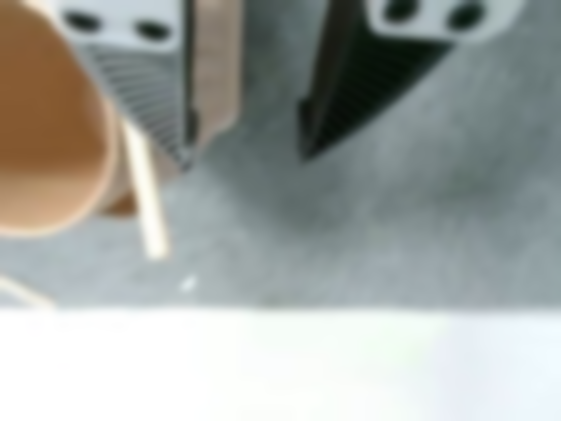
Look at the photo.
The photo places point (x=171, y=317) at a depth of 12.9 inches.
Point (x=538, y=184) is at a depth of 12.0 inches.
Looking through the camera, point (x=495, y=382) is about 11.4 inches away.
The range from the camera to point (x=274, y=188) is 11.8 inches.
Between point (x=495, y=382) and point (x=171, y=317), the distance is 10.0 inches.
